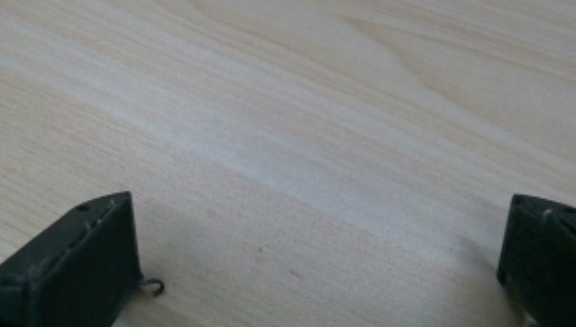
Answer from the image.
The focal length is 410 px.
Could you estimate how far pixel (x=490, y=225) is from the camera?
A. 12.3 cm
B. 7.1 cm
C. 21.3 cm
A
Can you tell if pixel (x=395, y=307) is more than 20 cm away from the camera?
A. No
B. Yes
A
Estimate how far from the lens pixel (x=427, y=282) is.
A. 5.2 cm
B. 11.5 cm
B
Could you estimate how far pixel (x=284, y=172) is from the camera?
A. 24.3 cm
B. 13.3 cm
B
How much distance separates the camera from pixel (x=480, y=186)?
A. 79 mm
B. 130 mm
B
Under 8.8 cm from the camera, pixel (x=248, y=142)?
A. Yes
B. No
B
